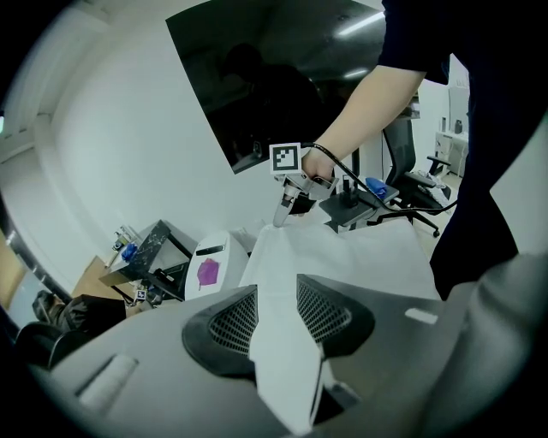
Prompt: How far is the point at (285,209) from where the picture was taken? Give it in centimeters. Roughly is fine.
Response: 29 centimeters

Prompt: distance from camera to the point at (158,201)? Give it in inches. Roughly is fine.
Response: 33 inches

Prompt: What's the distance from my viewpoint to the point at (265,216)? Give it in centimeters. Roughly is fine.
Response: 111 centimeters

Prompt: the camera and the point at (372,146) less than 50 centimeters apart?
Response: no

